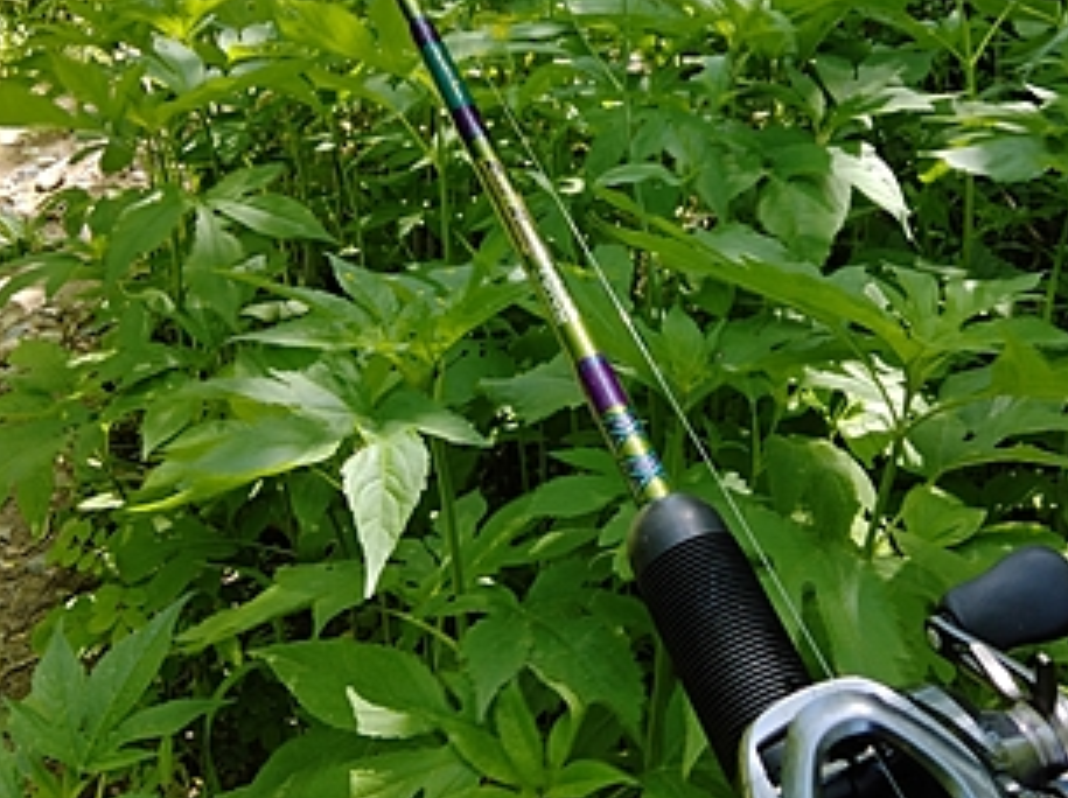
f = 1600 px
The image puts the green leaf at <239, 453> at a depth of 64.5 centimetres.
Pixel <555, 782> lies at roughly 63.6 centimetres from the camera.
For pixel <814, 201> versus pixel <719, 593>, the deeper object is pixel <814, 201>.
Measured from the camera, pixel <786, 460> is 75.9 centimetres away.
